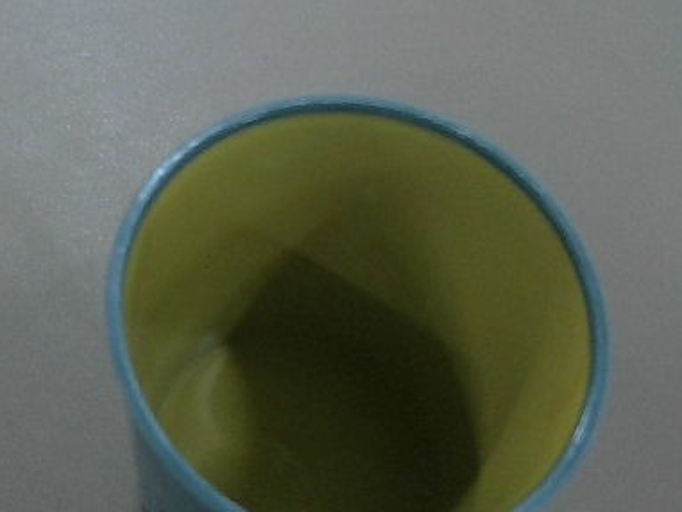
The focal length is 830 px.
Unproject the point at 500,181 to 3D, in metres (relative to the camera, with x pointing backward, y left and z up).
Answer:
(-0.154, -0.029, 0.014)

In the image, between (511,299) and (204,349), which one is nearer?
(511,299)

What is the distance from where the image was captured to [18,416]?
0.210 meters

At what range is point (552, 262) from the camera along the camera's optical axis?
151 mm

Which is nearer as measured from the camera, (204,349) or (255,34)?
(204,349)

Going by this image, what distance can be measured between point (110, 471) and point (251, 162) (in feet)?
0.319

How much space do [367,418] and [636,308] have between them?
9.7 centimetres

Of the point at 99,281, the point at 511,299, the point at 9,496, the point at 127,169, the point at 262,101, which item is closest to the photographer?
the point at 511,299

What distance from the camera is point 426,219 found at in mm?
173

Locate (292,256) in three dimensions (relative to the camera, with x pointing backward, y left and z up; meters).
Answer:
(-0.194, 0.011, 0.000)

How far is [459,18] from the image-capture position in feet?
1.028

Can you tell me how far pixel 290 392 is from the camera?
0.722ft

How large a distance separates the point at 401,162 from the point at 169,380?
89mm

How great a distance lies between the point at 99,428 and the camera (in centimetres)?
21.2

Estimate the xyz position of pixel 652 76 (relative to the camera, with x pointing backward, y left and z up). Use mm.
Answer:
(-315, -114, 66)

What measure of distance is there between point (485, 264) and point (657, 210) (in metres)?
0.139

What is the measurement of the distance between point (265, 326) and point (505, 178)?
0.089 m

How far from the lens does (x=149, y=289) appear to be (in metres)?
0.160

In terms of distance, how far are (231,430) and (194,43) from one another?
140 millimetres

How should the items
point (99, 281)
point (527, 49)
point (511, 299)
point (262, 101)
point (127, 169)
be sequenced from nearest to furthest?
point (511, 299) < point (99, 281) < point (127, 169) < point (262, 101) < point (527, 49)

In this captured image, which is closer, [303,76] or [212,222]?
[212,222]

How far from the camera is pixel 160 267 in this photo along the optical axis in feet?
0.525

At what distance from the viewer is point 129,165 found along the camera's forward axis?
0.835ft
